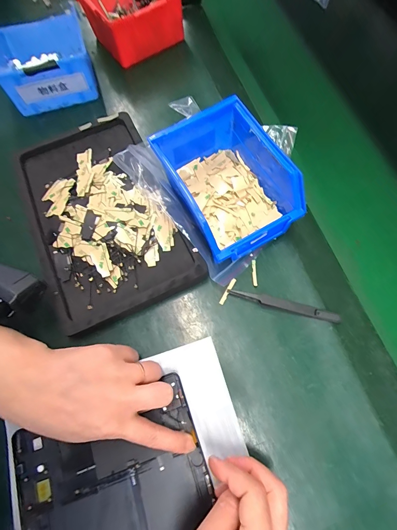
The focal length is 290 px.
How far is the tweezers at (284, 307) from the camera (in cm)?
29.4
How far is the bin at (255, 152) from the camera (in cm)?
31.1
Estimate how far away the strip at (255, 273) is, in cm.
31.1
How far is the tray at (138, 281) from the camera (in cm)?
34.1
